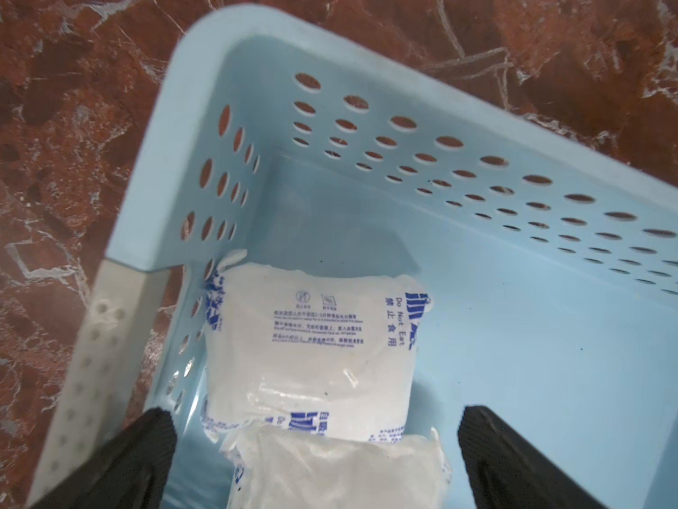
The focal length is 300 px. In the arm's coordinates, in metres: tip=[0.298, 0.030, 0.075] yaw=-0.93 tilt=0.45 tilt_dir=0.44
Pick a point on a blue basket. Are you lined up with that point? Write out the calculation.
Blue basket: pixel (582, 270)
Spot straight below the gripper: (309, 384)
Gap right in the image ~ 0.150 m
Gap up in the image ~ 0.039 m
Image right, in the arm's axes = (cos(yaw), sin(yaw)) = (cos(-0.93), sin(-0.93)) = (0.598, -0.802)
Image up, in the arm's axes = (-sin(yaw), cos(yaw)) = (0.802, 0.598)
Move = gap right * image right + gap up * image up = 0.150 * (0.598, -0.802) + 0.039 * (0.802, 0.598) = (0.121, -0.097) m
Target = tip + move = (0.298, 0.030) + (0.121, -0.097) = (0.419, -0.067) m
Distance to move = sqrt(0.121**2 + (-0.097)**2) = 0.155 m
Lined up (within 0.02 m)? 0.155 >= 0.02, so no
